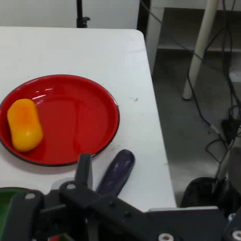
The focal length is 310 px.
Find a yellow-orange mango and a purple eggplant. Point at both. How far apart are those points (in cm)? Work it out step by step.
Yellow-orange mango: pixel (25, 125), depth ~ 57.7 cm
Purple eggplant: pixel (117, 172), depth ~ 53.5 cm
Gap in the image plane ~ 18.7 cm
Depth gap = 57.7 - 53.5 = 4.2 cm
Total distance = sqrt(gap in the image plane**2 + depth gap**2) = sqrt(18.7**2 + 4.2**2) = 19.2 cm
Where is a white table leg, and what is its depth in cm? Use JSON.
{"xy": [199, 48], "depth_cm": 130.0}
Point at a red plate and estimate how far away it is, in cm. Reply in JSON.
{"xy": [78, 118], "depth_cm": 64.9}
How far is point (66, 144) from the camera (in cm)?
60.8
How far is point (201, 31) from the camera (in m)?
1.254
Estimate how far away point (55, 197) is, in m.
0.135
